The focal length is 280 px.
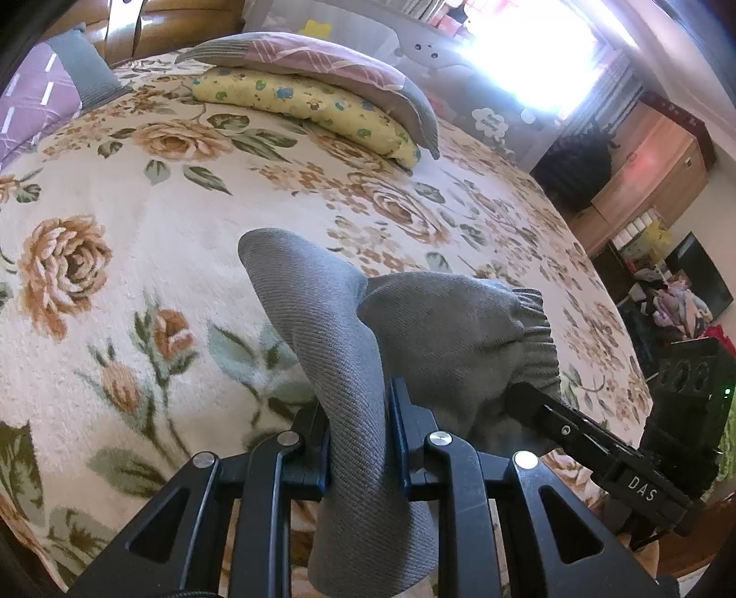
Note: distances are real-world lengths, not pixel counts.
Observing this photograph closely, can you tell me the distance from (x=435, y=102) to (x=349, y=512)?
1755 mm

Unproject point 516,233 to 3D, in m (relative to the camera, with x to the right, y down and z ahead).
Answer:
(0.377, -0.192, 0.612)

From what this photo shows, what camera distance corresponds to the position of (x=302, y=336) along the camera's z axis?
10.8cm

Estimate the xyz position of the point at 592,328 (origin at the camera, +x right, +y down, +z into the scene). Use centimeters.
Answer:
(58.0, 4.4, 55.0)

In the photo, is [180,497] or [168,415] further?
[168,415]

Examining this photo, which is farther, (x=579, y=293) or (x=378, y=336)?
(x=579, y=293)

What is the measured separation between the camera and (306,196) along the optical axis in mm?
341

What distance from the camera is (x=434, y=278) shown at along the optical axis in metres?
0.163

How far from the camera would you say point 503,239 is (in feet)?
1.789

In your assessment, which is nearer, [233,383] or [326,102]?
[233,383]

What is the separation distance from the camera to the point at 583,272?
2.598ft

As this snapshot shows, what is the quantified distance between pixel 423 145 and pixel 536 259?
372mm

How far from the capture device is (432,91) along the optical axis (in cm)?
119.3

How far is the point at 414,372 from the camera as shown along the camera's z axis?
14.0 centimetres

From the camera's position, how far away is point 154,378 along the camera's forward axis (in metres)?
0.148

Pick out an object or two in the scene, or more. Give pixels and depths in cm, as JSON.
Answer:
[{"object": "grey pants", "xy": [341, 350], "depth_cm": 10.3}, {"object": "bed", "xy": [138, 193], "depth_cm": 22.1}, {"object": "bunched elastic waistband", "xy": [536, 341], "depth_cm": 14.7}]

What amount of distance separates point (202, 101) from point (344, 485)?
2.151ft

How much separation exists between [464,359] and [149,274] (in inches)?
9.55
